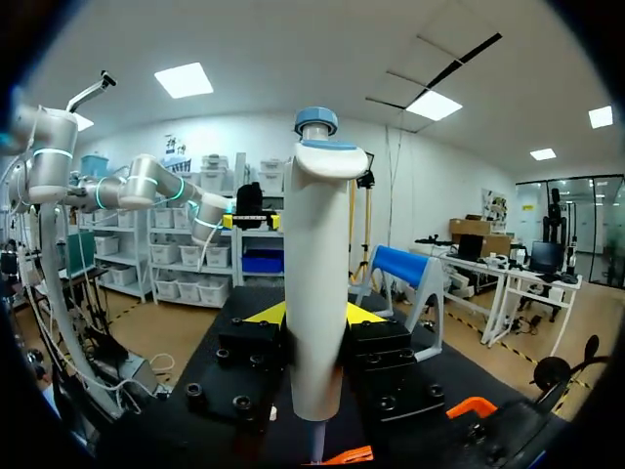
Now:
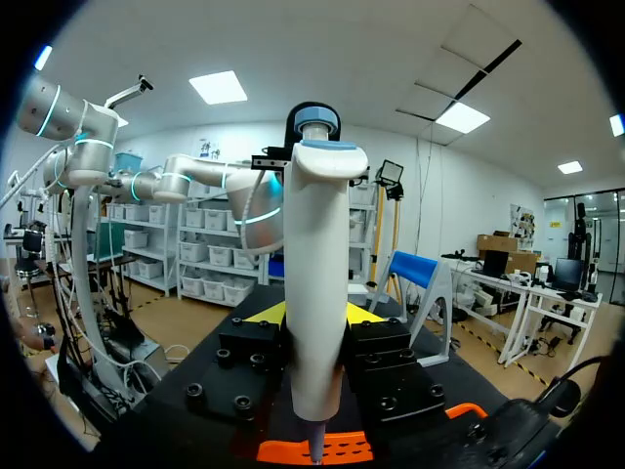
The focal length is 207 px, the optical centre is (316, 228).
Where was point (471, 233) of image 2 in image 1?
[443, 217]
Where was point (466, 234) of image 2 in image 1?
[438, 218]
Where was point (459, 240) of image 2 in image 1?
[431, 225]
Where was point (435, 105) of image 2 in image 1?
[406, 93]
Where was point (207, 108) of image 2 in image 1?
[172, 103]
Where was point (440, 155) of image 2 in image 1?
[410, 143]
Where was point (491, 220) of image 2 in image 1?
[462, 204]
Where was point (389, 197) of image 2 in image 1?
[359, 185]
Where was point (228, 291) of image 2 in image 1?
[203, 291]
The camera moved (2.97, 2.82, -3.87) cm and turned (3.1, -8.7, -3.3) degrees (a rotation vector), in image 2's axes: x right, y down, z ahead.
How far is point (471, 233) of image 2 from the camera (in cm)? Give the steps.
Same point in image 1: (443, 217)
Lens distortion: too large to triangulate
Depth by eye ~ 275.8 cm
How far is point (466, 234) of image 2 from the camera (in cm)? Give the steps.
Same point in image 1: (438, 218)
Lens distortion: too large to triangulate
Depth by eye ~ 275.6 cm
